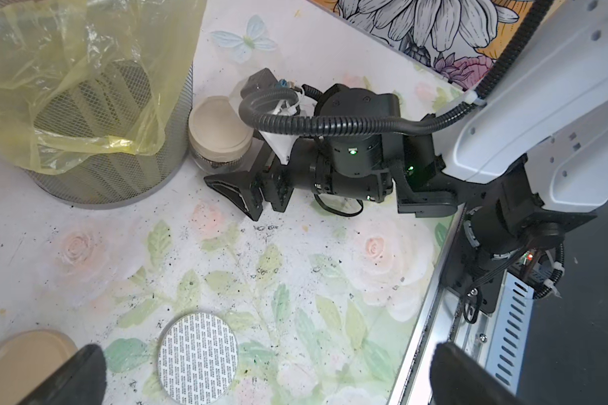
Input: Project the fingertip-to-lid at pixel (x=24, y=360) vector onto the approach axis: how long is it in centimeters? Return JSON.
Output: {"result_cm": 14.9}
Input: The lid at pixel (x=24, y=360): left or right of the hand? Return JSON.
Output: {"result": "left"}
